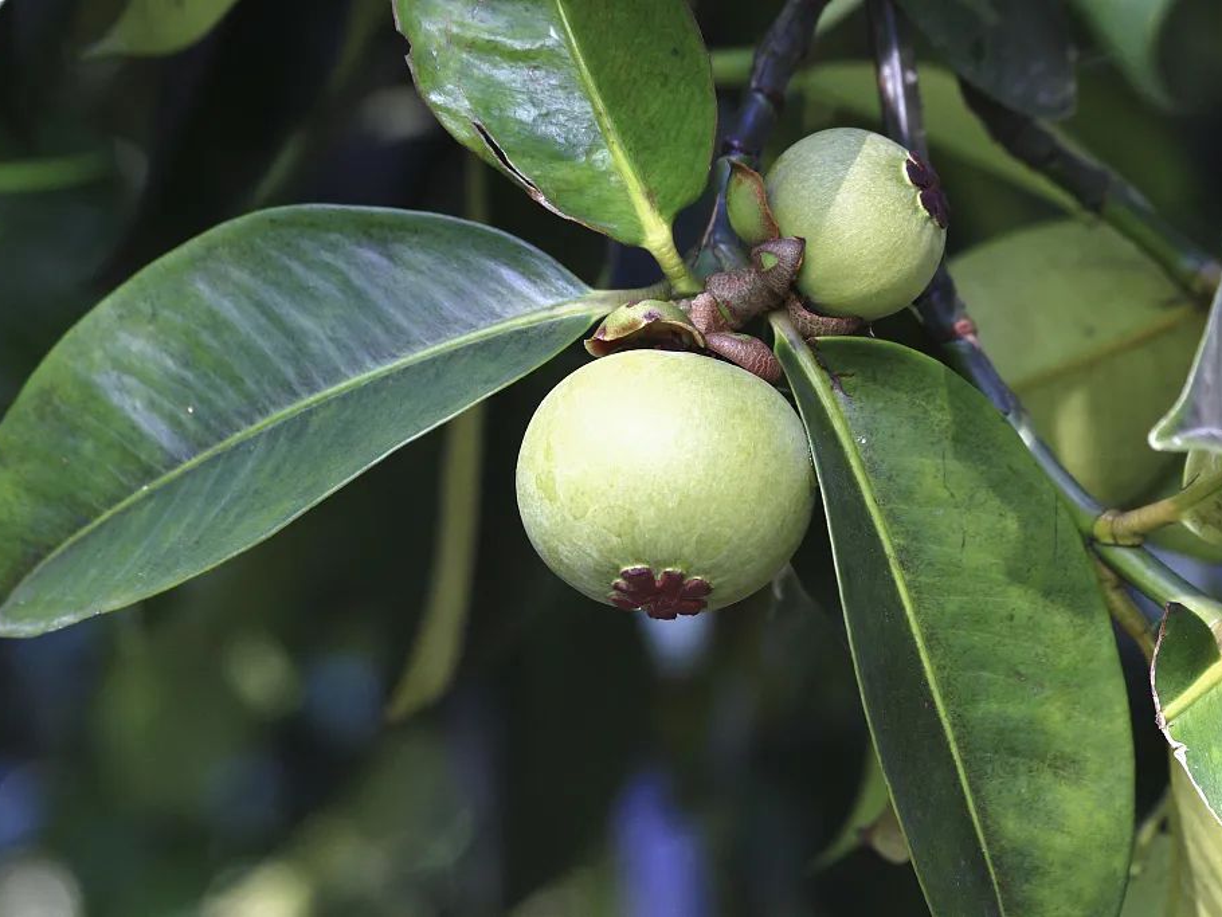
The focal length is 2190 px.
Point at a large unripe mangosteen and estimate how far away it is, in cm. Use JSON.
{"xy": [665, 482], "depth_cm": 41.6}
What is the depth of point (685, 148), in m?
0.455
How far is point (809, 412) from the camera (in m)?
0.433
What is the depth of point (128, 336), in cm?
46.3
